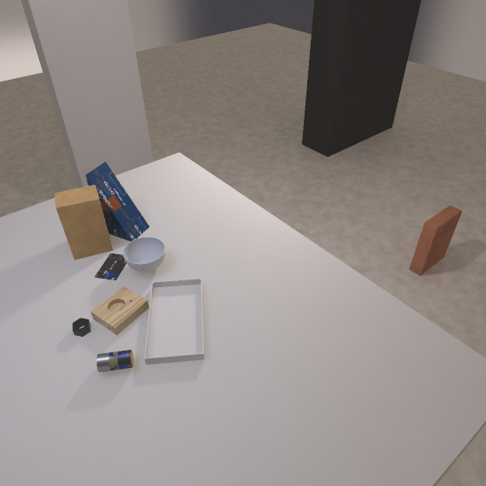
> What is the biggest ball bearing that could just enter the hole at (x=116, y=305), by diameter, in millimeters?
approx. 37 mm
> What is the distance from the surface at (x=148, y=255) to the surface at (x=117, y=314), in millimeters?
approx. 201 mm
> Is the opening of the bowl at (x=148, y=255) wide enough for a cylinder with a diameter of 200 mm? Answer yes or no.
no
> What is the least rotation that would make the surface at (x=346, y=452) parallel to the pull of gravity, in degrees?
approx. 90 degrees
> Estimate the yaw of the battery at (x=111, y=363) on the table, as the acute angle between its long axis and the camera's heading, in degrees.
approx. 81 degrees
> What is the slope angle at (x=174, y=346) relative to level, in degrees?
approx. 0 degrees
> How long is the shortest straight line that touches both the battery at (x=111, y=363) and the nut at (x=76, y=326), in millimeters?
approx. 77 mm
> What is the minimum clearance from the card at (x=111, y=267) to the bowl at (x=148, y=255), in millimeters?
approx. 21 mm
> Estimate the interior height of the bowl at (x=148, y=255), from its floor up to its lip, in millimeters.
approx. 47 mm
